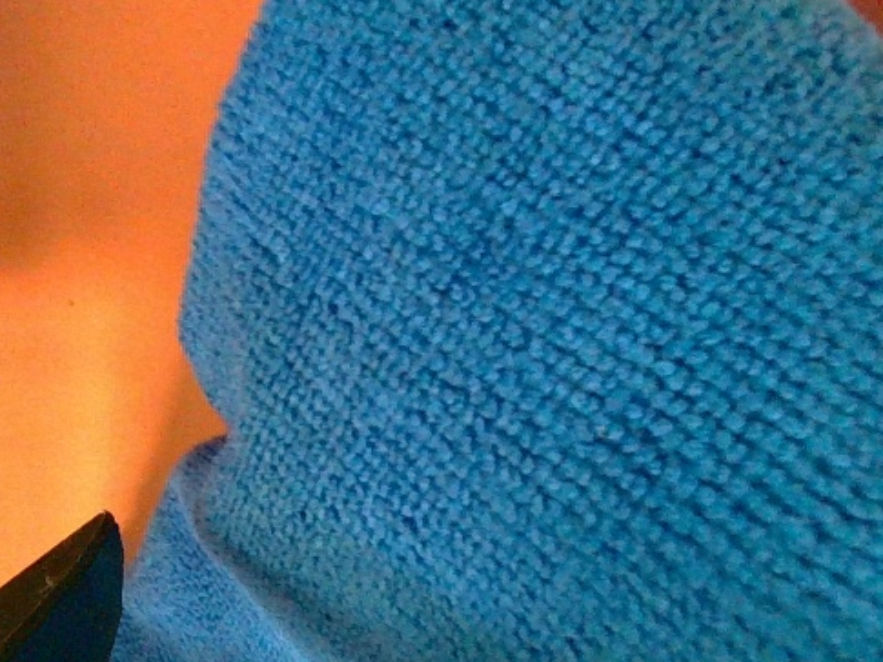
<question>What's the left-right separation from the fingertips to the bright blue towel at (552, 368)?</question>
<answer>right 11 millimeters</answer>
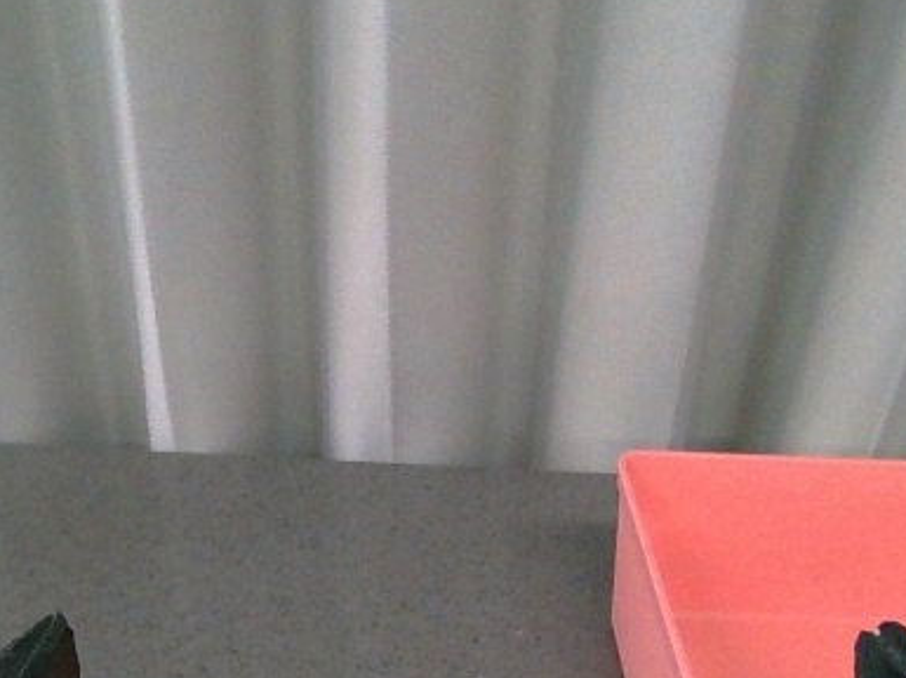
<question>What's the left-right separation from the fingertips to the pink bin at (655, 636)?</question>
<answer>right 114 millimeters</answer>
